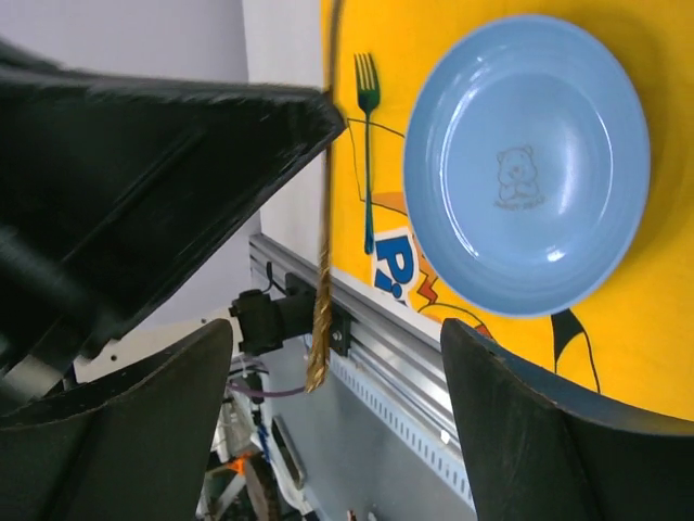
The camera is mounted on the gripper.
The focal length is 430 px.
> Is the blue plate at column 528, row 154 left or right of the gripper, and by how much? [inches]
Right 5.1 inches.
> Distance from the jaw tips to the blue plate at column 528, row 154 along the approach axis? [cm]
16.6 centimeters.
